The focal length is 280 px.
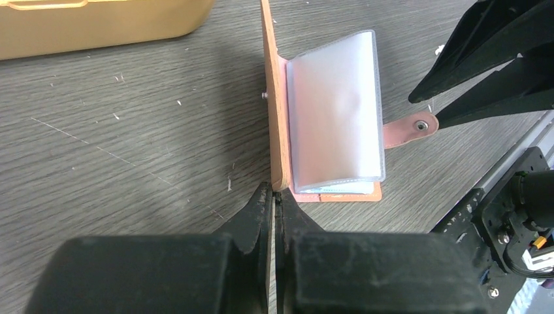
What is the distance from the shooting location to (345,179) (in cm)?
15.7

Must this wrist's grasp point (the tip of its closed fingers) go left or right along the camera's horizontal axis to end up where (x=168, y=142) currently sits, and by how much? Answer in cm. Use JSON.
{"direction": "left", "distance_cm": 5.9}

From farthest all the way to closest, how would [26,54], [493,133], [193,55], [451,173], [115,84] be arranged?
[493,133], [451,173], [193,55], [115,84], [26,54]

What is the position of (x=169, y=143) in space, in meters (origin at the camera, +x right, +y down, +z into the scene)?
(-0.061, -0.009, 0.160)

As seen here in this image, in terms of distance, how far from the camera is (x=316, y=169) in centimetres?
16.5

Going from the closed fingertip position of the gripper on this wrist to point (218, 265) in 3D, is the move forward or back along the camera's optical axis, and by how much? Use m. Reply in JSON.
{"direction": "back", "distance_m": 0.116}

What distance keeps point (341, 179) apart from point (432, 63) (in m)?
0.242

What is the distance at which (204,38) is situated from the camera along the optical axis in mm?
185

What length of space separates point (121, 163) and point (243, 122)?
0.075m

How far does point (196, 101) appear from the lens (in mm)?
173

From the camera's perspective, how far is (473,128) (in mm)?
327

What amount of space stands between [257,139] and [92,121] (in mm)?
93

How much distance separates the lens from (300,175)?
6.71 inches

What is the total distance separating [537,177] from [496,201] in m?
0.059

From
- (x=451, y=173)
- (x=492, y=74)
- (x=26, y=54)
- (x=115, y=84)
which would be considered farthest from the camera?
(x=451, y=173)

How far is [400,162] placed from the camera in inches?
9.87

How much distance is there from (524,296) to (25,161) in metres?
0.437

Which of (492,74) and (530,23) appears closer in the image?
(530,23)

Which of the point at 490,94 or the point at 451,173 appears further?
the point at 451,173

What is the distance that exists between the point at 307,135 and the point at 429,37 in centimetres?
25.4

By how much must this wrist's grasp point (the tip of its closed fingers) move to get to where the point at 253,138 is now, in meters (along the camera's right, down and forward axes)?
(-0.013, -0.031, 0.037)

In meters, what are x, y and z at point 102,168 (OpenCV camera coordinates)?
(-0.088, 0.005, 0.141)

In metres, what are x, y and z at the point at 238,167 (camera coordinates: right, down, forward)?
(-0.024, 0.005, 0.177)

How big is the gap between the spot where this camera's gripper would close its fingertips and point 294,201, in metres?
0.033

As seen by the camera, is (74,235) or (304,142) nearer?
(74,235)

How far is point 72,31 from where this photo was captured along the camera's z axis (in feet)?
0.417

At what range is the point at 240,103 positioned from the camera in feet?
0.614
